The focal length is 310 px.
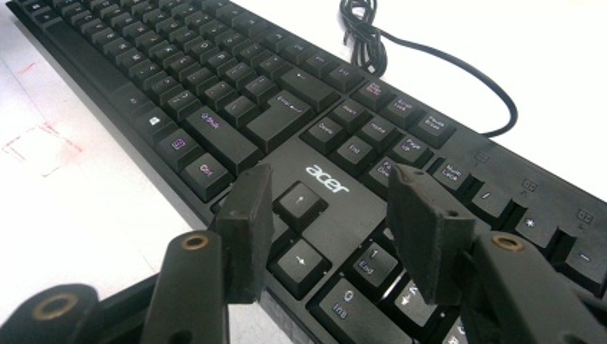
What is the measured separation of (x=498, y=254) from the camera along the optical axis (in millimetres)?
60

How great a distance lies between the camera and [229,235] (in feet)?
0.241

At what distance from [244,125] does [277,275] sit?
0.083 meters

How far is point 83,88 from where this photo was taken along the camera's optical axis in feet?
0.638

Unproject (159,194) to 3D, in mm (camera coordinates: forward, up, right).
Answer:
(163, -12, -75)

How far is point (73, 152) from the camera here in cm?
18.1

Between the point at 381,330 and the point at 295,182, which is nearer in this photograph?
the point at 381,330

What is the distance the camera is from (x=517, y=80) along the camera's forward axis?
8.45 inches

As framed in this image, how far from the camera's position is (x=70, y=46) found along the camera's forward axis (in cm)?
21.5

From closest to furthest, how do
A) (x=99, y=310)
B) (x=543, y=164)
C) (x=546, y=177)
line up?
(x=99, y=310) < (x=546, y=177) < (x=543, y=164)

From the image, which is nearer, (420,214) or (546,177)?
(420,214)

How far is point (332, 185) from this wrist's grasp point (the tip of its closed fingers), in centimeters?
3.2

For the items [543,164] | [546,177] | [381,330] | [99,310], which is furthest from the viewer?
[543,164]

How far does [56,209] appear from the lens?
0.158 metres

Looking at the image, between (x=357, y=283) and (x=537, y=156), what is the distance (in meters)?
0.135

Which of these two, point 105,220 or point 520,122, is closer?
point 105,220

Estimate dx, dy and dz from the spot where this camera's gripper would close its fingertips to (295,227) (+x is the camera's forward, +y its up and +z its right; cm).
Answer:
(1.9, -1.7, -1.2)

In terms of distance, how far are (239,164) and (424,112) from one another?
101mm

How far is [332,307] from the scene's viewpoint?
111 mm

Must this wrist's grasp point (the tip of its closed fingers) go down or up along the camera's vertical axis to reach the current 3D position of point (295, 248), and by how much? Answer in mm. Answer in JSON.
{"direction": "down", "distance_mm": 24}

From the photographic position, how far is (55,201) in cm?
16.1

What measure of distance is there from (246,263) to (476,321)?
50 mm

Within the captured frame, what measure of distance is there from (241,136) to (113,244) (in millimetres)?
79

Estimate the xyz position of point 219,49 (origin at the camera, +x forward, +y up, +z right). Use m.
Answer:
(0.205, 0.081, -0.055)

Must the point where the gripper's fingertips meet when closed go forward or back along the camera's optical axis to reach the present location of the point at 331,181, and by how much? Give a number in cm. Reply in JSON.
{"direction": "forward", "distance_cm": 3.3}

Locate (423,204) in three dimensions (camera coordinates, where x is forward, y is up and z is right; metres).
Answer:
(0.074, -0.008, 0.028)

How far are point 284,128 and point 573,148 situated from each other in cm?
16.7
